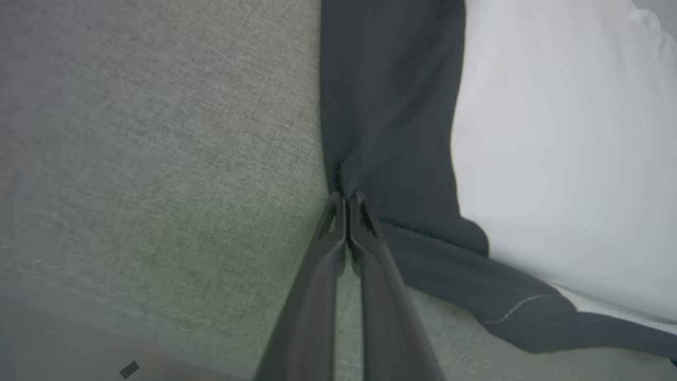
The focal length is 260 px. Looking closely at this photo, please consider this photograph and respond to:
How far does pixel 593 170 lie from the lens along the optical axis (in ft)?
0.520

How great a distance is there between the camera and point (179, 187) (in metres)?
0.103

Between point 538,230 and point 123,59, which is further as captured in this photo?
point 538,230

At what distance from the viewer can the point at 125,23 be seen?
0.099 m

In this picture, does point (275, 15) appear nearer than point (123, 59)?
No

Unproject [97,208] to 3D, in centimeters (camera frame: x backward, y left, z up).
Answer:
(-9.5, 9.3, -1.1)

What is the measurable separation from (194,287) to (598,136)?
250mm

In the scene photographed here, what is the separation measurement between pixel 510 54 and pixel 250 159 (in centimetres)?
16.5

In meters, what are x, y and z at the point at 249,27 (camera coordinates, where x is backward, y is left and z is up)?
(-0.113, 0.040, 0.068)

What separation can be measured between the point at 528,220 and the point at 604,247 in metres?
0.059

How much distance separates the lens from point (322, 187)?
0.119 meters

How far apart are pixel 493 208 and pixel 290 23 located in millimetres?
143

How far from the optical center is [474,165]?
14.4 centimetres

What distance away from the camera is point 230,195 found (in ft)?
0.350

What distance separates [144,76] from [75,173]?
45 millimetres

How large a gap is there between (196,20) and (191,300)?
0.118 metres

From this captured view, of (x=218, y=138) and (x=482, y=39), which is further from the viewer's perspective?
(x=482, y=39)

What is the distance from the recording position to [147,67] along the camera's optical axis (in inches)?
3.88

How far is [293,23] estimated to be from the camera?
0.120m

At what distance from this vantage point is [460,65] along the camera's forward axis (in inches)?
5.59

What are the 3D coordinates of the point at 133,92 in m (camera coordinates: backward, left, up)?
(-0.097, 0.079, 0.034)
